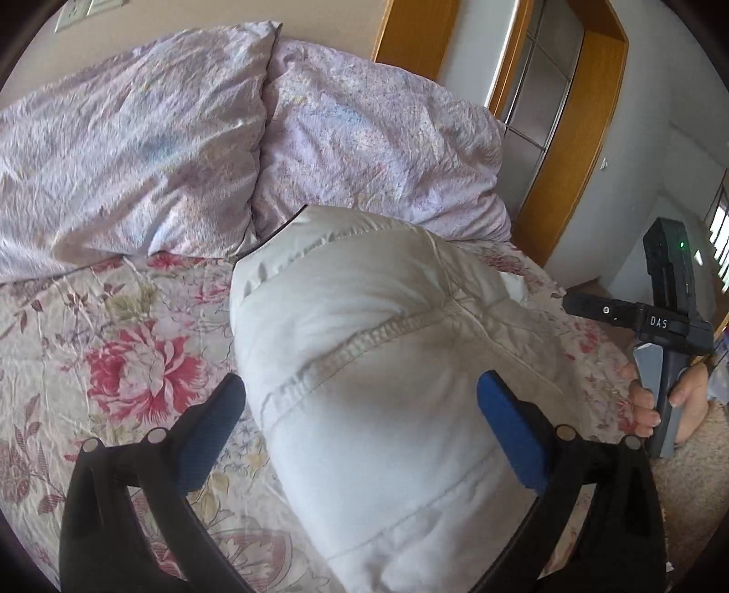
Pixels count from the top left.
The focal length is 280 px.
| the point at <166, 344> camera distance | 22 centimeters |
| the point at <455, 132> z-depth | 44 centimeters |
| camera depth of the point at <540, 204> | 133 centimeters |
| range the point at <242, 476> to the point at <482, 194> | 59 centimeters |
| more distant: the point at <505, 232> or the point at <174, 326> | the point at <505, 232> |
